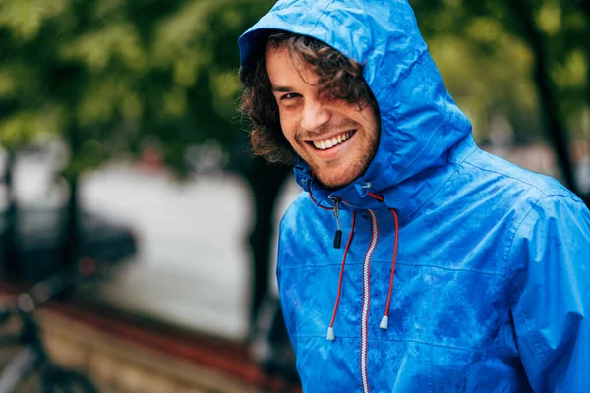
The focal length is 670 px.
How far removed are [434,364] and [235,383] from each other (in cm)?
317

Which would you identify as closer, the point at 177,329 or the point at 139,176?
the point at 177,329

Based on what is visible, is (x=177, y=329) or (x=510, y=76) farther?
(x=510, y=76)

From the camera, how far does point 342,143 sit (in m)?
1.50

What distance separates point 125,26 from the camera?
3514mm

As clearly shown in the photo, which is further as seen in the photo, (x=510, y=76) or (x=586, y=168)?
(x=586, y=168)

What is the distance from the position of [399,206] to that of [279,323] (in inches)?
127

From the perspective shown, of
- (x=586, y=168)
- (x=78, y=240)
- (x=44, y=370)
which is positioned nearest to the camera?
(x=44, y=370)

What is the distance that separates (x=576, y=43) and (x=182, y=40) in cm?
229

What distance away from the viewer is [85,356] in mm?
5500

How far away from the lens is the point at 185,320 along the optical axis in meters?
7.52

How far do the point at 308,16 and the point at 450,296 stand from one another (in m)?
0.66

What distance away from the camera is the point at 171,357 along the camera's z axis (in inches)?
189

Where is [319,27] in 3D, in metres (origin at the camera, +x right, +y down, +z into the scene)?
(0.05, -0.36, 1.41)

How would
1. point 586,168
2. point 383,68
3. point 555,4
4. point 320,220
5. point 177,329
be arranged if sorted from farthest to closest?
point 586,168 → point 177,329 → point 555,4 → point 320,220 → point 383,68

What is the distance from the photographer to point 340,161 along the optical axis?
1505 millimetres

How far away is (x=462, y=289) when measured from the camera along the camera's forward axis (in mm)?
1366

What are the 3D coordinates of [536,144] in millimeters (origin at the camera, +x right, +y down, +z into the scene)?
(10744, -2298, 29953)

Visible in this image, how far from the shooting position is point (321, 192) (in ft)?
5.21

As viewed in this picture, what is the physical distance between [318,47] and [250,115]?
437 mm

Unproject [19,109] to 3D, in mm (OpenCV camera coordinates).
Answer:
(-2001, -631, 4883)

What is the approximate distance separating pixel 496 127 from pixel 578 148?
328 centimetres

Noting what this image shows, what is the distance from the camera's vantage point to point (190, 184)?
7.22m
